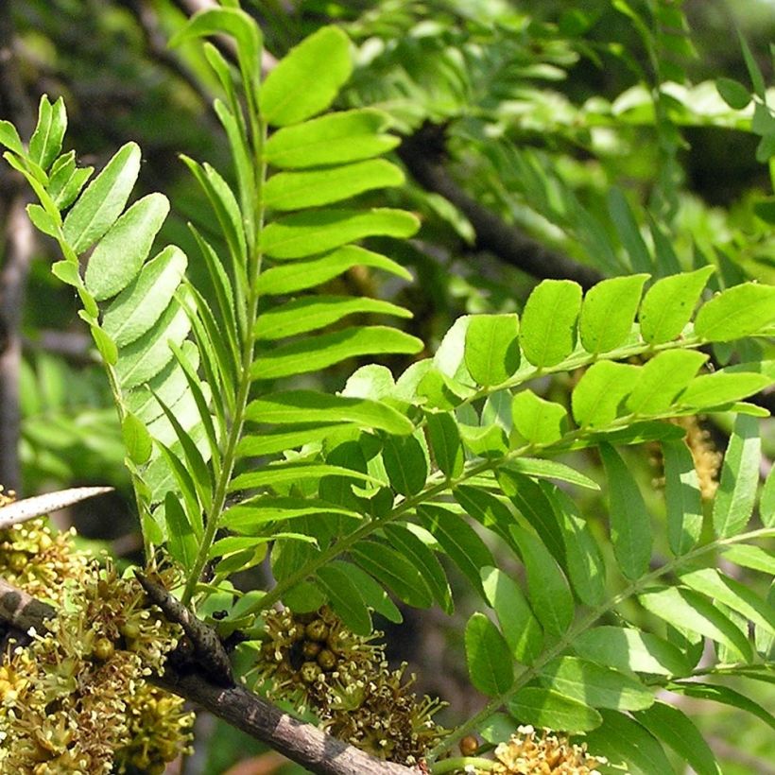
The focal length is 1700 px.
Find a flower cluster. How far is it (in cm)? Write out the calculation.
Location: (346, 685)
Endpoints: (265, 625), (431, 746)
Span in pixels = sqrt((431 - 265)^2 + (746 - 625)^2) = 205 px
True span: about 3.7 cm
Distance = focal length * true span / span in pixels = 1700 * 3.7 / 205 = 30.7 cm
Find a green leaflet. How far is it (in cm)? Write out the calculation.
Location: (332, 351)
Endpoints: (250, 368), (421, 339)
Span in pixels = sqrt((421 - 250)^2 + (368 - 339)^2) = 173 px
True span: about 2.6 cm
Distance = focal length * true span / span in pixels = 1700 * 2.6 / 173 = 25.5 cm
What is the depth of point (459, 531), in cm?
30.0
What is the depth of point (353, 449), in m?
0.285
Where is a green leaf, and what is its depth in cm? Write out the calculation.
Location: (326, 411)
Endpoints: (249, 404), (411, 422)
Span in pixels = sqrt((411 - 249)^2 + (422 - 404)^2) = 163 px
True span: about 2.5 cm
Distance = focal length * true span / span in pixels = 1700 * 2.5 / 163 = 26.1 cm
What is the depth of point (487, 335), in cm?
27.5
